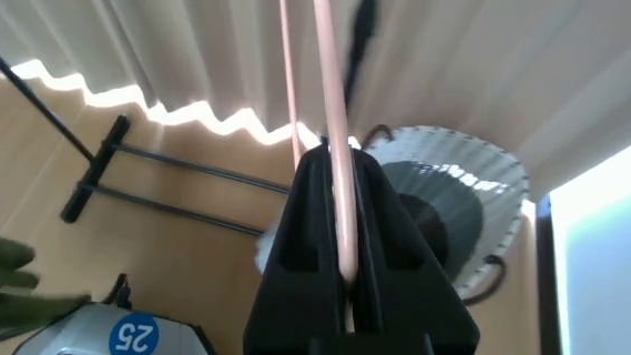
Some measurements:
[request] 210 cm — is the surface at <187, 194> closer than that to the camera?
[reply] yes
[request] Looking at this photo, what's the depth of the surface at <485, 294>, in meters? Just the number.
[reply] 1.058
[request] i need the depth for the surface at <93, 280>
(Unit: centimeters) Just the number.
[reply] 101.2
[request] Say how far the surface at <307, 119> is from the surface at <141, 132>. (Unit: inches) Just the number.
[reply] 21.7
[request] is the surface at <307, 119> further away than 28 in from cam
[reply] yes
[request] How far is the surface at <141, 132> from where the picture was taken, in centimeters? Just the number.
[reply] 118.3
